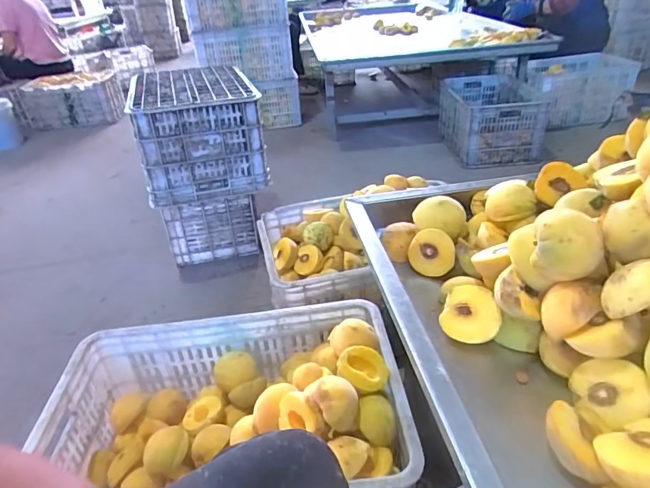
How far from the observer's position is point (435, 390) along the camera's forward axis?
1.409 feet

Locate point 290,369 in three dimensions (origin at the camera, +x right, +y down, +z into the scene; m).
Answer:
(-0.058, 0.212, 0.759)

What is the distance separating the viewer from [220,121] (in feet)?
4.037

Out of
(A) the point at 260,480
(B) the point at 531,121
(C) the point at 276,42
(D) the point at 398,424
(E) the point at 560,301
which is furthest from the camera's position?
(C) the point at 276,42

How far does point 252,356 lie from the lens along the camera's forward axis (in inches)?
33.62

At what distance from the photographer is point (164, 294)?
4.625ft

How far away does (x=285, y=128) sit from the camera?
104.41 inches

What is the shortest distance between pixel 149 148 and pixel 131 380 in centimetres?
61.7

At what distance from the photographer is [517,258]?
51.0 cm

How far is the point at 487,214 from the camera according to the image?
2.222 ft

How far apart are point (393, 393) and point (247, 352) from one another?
0.315 m

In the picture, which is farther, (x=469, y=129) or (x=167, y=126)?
(x=469, y=129)

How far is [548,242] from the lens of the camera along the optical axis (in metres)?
0.461

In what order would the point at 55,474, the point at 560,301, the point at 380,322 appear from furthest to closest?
the point at 380,322, the point at 560,301, the point at 55,474

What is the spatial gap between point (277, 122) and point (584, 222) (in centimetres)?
239.4

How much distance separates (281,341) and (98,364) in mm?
336

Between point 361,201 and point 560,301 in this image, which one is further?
point 361,201

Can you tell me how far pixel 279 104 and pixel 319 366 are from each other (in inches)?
84.73

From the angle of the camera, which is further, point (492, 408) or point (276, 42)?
point (276, 42)

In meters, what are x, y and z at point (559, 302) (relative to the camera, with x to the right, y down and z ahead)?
(0.242, 0.061, 0.463)

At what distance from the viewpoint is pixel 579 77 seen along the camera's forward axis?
2258 mm

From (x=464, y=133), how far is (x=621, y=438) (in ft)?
5.929

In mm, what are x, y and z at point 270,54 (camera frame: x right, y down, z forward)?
(-303, -1048, 2478)
